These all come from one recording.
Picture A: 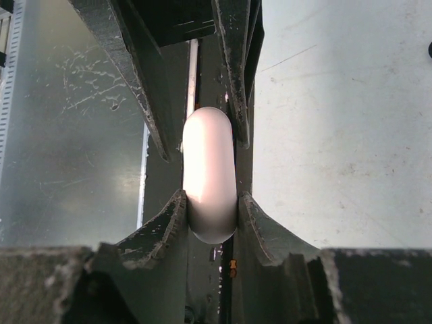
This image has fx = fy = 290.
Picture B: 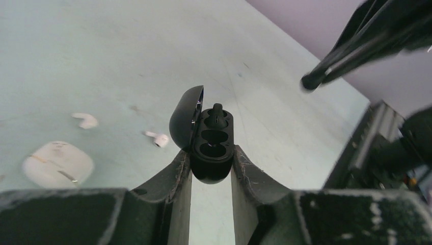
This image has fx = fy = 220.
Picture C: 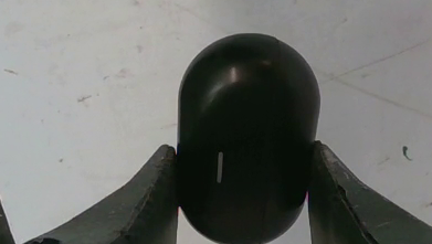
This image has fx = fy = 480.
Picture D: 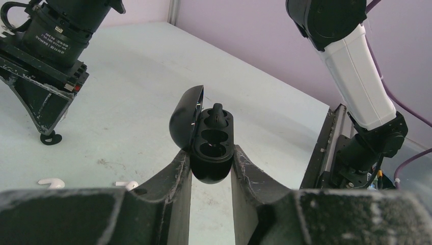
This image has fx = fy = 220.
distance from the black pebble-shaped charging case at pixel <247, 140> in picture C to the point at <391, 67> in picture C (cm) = 22.0
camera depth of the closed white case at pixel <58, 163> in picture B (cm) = 20.4
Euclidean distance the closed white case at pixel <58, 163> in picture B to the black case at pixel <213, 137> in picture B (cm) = 16.7
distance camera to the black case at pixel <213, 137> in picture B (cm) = 13.3
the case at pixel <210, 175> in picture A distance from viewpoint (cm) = 12.7
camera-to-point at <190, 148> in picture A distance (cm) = 13.4
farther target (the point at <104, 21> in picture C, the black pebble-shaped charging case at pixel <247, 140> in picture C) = point at <104, 21> in picture C
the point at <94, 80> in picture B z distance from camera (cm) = 30.9
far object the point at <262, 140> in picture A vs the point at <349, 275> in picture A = point at <262, 140> in picture A
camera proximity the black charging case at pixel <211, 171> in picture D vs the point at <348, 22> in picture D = black charging case at pixel <211, 171> in picture D
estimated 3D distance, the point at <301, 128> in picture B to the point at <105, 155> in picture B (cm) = 34.4
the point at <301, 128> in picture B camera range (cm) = 42.8
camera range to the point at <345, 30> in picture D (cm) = 25.7
